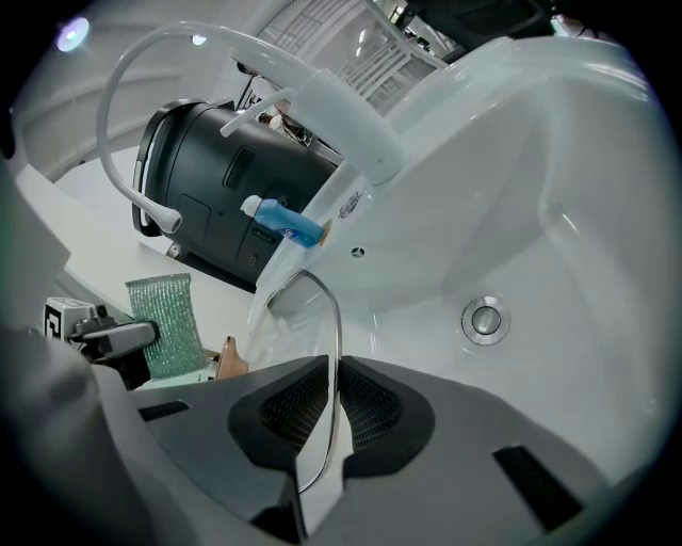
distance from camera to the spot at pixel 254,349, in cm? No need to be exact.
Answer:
32
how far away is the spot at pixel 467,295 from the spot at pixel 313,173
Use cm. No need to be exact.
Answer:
49
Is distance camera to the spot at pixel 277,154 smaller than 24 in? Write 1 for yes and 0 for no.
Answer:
1
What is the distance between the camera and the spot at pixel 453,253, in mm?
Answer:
173
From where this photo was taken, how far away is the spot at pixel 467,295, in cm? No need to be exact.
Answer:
18
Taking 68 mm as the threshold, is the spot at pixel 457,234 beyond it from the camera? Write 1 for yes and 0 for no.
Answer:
1
